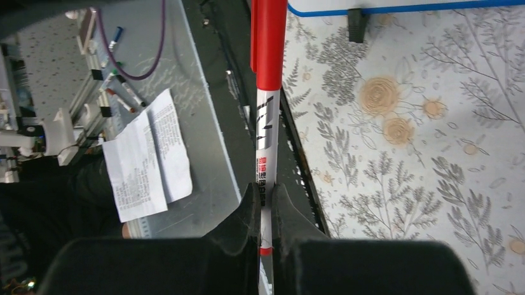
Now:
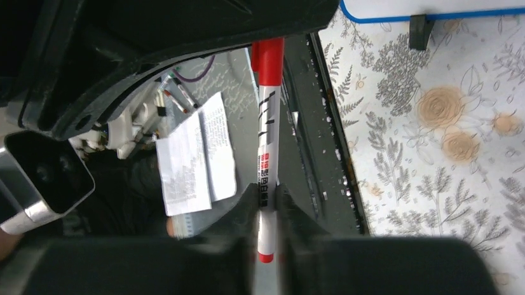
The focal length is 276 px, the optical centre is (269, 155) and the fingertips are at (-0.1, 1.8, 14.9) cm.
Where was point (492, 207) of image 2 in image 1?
[427, 184]
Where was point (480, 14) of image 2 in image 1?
[407, 9]
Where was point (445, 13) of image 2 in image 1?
[378, 7]
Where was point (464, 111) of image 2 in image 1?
[400, 98]
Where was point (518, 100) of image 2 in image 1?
[442, 87]
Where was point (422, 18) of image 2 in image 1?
[358, 12]
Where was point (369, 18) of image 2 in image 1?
[311, 11]
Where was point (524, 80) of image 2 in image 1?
[446, 68]
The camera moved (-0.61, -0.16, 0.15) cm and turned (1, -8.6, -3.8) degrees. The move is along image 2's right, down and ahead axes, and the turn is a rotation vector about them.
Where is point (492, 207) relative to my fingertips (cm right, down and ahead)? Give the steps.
Match in image 1: (427, 184)
Lens distortion: small
Without the rotation = (427, 184) rotated by (-1, 8.6, 3.8) degrees = (485, 205)
Parallax in x = 485 - 492 = -7 px, too small to triangulate
Depth ~ 24.0 cm
Right of the camera ~ 19.8 cm
Down from the camera ~ 4.6 cm
Offset = (right, down, depth) - fingertips = (19.8, 4.6, 24.0) - (-0.1, 1.8, 14.9) = (19.9, 2.8, 9.1) cm
Between the fingers? no
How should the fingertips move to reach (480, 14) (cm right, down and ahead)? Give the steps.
Match in image 1: (407, 9)
Lens distortion: small
Without the rotation = (407, 9) rotated by (-1, 8.6, 3.8) degrees = (472, 13)
Parallax in x = 472 - 480 = -8 px, too small to triangulate
Depth ~ 22.0 cm
Right of the camera ~ 17.1 cm
Down from the camera ~ -11.5 cm
Offset = (right, down, depth) - fingertips = (17.1, -11.5, 22.0) - (-0.1, 1.8, 14.9) = (17.2, -13.3, 7.1) cm
Between the fingers? no
